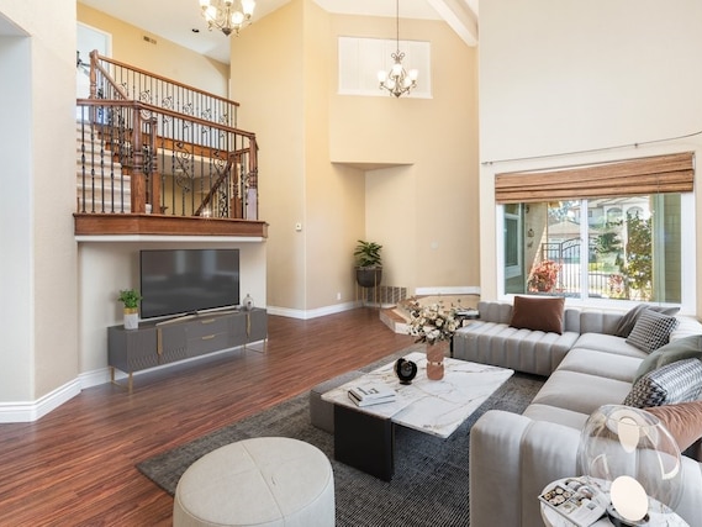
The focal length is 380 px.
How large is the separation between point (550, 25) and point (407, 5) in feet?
11.1

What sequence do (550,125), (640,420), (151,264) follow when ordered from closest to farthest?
(640,420) → (151,264) → (550,125)

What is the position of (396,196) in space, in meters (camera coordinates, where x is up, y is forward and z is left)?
(1.42, 8.02, -0.97)

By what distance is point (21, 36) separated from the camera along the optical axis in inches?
116

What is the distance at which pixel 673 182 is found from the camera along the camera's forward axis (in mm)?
4013

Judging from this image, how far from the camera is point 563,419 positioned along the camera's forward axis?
2061mm

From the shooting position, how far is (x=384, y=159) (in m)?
7.59

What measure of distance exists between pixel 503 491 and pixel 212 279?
379 centimetres

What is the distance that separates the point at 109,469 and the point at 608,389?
317cm

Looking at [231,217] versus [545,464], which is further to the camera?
[231,217]

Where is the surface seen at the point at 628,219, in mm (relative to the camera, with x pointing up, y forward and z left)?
(528, 4482, -3291)

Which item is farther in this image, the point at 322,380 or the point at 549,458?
the point at 322,380

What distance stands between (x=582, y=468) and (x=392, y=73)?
6.75m

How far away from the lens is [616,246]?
4.59 metres

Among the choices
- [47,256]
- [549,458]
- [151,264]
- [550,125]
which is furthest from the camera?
[550,125]

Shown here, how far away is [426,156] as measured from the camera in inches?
305

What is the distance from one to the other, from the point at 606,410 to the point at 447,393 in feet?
4.06

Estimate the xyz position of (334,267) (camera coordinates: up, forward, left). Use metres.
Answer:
(-0.07, 7.62, 0.32)

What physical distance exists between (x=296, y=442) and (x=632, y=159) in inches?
183

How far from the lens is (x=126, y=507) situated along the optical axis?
1977 mm

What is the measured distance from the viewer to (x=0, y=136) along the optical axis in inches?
116

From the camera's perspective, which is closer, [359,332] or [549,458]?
[549,458]

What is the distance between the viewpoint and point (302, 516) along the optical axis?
137cm
